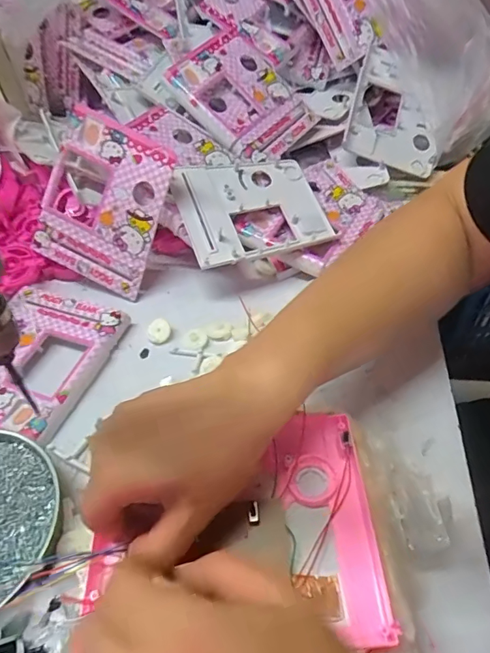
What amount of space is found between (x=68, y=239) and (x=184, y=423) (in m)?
0.293

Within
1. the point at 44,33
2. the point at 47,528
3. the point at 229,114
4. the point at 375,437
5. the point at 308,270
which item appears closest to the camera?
the point at 47,528

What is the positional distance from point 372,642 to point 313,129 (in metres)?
0.508

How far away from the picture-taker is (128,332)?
0.419 metres

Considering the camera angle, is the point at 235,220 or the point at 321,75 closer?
the point at 235,220

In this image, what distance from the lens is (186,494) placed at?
22.1 centimetres

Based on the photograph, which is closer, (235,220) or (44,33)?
(235,220)

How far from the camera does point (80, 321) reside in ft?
1.360

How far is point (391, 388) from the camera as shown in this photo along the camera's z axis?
14.48 inches

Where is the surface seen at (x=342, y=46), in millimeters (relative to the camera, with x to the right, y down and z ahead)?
(113, -325, 555)

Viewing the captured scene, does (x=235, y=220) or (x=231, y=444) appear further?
(x=235, y=220)

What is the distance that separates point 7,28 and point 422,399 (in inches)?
25.52

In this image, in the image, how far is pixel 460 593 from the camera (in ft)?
0.865

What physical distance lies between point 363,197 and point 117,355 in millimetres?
304

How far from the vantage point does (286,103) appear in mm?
532

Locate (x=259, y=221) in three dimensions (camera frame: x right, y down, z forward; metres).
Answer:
(0.015, -0.105, 0.469)

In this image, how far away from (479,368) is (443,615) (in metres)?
0.883

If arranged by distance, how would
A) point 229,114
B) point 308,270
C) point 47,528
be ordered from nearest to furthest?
point 47,528, point 308,270, point 229,114

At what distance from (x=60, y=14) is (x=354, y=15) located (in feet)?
1.107

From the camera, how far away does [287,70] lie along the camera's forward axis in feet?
1.873

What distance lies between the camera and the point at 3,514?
30.0 centimetres

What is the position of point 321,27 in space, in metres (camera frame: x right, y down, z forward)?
(0.088, -0.341, 0.547)

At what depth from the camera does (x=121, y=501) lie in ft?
0.721
